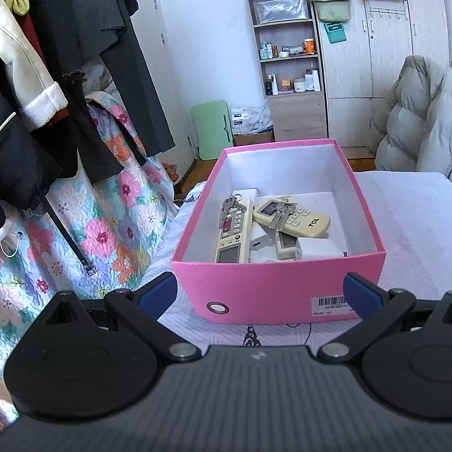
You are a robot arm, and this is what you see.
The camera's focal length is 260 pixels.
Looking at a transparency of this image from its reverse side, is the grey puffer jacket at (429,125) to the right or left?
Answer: left
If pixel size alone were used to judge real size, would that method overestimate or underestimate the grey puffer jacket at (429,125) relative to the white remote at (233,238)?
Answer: underestimate
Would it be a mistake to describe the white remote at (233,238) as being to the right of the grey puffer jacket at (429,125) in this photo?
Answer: yes
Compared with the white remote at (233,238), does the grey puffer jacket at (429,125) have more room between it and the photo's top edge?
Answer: no
